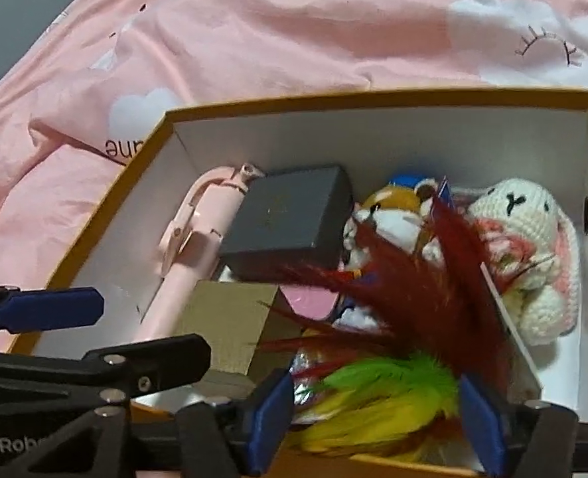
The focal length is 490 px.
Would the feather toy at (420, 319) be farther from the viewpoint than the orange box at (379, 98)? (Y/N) N
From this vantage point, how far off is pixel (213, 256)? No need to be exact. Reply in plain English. In this image, the depth of pixel (213, 256) is roughly 34 centimeters.
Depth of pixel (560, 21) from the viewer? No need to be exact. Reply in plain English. The distance between the lens and pixel (560, 21) is 35 centimeters.
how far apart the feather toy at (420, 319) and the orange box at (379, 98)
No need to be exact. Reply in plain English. The Euclidean distance from the feather toy at (420, 319) to the orange box at (379, 98) measures 14 centimeters.
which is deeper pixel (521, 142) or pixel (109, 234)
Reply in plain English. As for pixel (521, 142) and pixel (109, 234), the farther away is pixel (109, 234).
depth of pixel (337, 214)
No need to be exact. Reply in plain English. The distance from the camera to pixel (337, 214) comes out to 32 centimeters.
